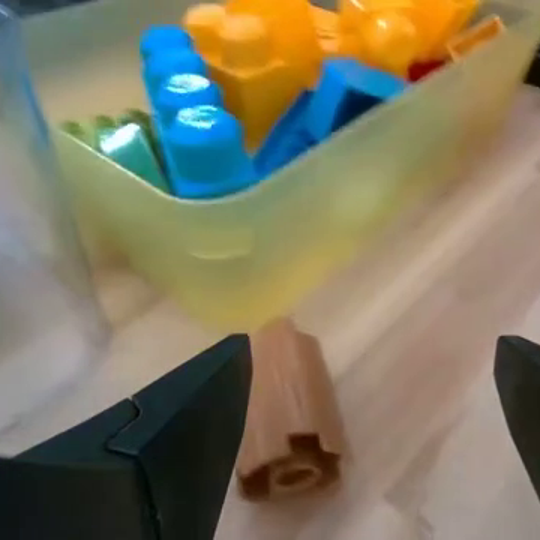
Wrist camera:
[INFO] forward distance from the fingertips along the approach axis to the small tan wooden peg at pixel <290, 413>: 1.0 centimeters.
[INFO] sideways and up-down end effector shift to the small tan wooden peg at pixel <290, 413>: Left: 2.2 centimeters, then down: 2.2 centimeters.
